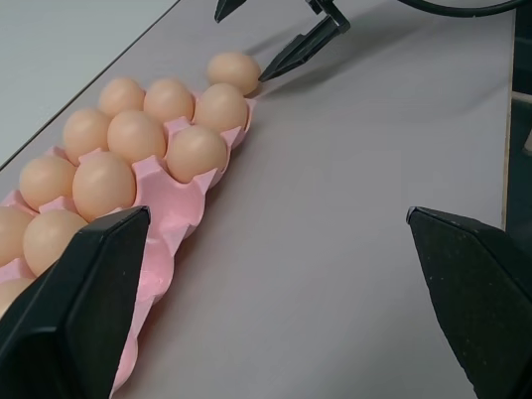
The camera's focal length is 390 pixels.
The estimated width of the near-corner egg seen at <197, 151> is 3.8 centimetres.
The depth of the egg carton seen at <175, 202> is 24.2 centimetres.
